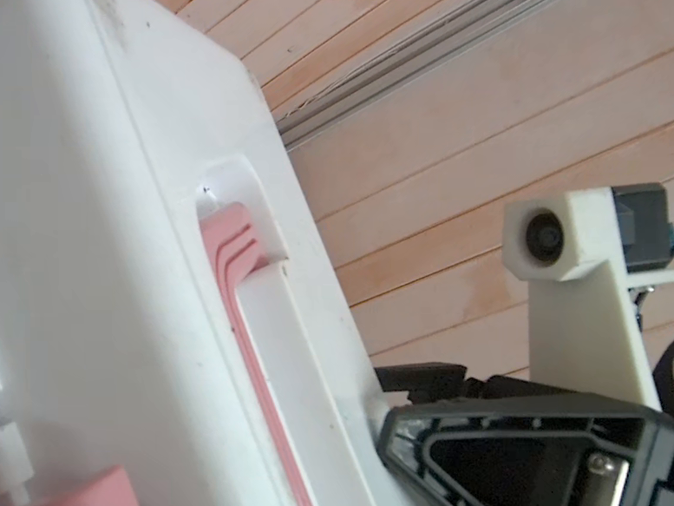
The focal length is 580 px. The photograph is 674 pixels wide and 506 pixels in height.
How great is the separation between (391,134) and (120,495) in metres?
0.811

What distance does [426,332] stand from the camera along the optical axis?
0.803 metres

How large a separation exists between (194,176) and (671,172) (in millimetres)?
747

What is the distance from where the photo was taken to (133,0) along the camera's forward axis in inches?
5.47

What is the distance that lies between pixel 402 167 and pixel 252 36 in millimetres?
264

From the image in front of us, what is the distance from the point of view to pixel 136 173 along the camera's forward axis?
0.361 feet

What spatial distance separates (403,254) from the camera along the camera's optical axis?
0.834 metres

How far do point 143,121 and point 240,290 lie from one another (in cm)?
6.2

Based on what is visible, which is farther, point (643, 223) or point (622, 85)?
point (622, 85)

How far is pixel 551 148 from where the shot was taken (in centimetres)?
81.6

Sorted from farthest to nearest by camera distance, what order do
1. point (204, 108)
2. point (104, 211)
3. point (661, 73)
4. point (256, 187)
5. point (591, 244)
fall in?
point (661, 73) > point (591, 244) > point (256, 187) > point (204, 108) > point (104, 211)

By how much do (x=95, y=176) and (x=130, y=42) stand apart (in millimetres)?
36

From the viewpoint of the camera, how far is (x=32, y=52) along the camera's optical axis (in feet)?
0.354

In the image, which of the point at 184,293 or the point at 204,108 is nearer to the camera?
the point at 184,293

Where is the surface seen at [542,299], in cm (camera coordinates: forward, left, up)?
(26.8, -7.5, -1.8)

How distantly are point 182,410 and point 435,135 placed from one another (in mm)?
785

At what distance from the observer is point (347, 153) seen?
35.01 inches

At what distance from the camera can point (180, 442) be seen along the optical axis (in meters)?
0.106

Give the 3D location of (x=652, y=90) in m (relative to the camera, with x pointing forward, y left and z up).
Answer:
(0.800, -0.325, 0.164)

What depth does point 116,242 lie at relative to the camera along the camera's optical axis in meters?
0.107

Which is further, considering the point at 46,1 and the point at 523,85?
the point at 523,85

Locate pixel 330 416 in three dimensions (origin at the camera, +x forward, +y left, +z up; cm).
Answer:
(17.0, 0.3, -4.3)

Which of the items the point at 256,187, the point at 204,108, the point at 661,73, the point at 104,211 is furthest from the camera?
the point at 661,73
